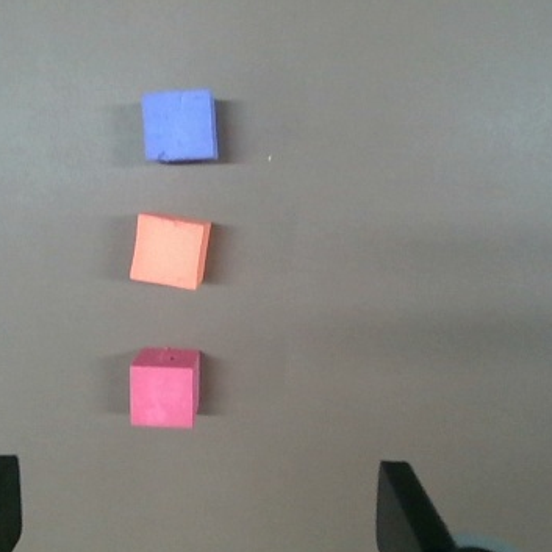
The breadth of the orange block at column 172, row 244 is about 6.4 cm.
